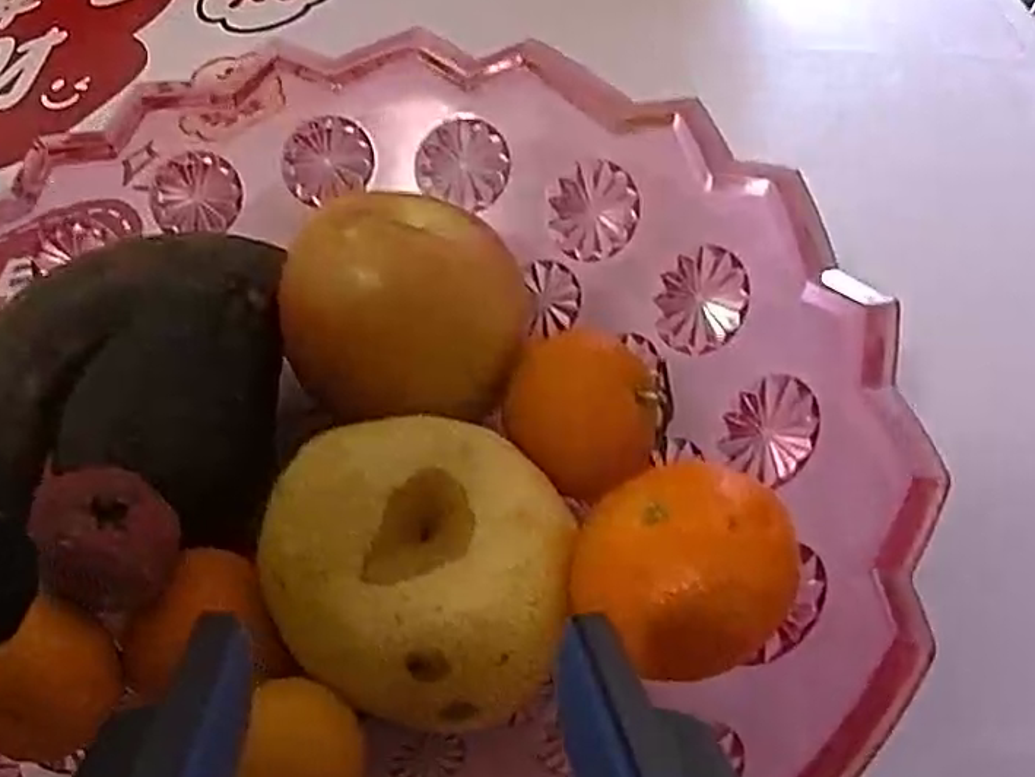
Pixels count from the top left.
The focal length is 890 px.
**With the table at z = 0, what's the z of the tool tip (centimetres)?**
approx. 9.4cm

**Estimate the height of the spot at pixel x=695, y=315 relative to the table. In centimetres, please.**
approx. 4.1cm

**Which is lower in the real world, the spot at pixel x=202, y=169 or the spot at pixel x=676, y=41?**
the spot at pixel x=676, y=41

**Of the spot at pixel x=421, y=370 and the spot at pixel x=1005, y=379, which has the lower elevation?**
the spot at pixel x=1005, y=379

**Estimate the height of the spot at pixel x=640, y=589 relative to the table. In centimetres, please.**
approx. 6.6cm

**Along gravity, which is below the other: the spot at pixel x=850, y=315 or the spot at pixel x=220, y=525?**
the spot at pixel x=220, y=525

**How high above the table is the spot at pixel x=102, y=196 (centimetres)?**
approx. 5.4cm

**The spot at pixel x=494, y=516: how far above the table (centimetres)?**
approx. 6.0cm

